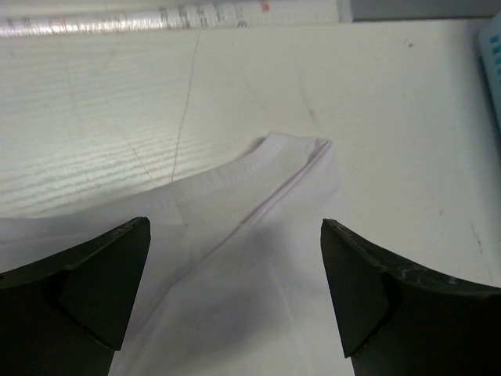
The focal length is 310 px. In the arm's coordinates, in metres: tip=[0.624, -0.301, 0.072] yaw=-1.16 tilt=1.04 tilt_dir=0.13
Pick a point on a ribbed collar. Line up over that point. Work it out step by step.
Ribbed collar: pixel (274, 153)
Spot straight below the gripper: (204, 223)
Gap right in the image ≈ 0.048 m
Gap up in the image ≈ 0.048 m
Image right, in the arm's axes = (cos(yaw), sin(yaw)) = (cos(-1.16), sin(-1.16)) = (0.399, -0.917)
Image up, in the arm's axes = (-sin(yaw), cos(yaw)) = (0.917, 0.399)
Move = gap right · image right + gap up · image up = 0.048 · (0.399, -0.917) + 0.048 · (0.917, 0.399) = (0.063, -0.025) m
New position = tip + move = (0.624, -0.301) + (0.063, -0.025) = (0.687, -0.326) m
Distance to move = √(0.063² + (-0.025)²) = 0.068 m
Already lined up (within 0.02 m)? 0.068 ≥ 0.02, so no
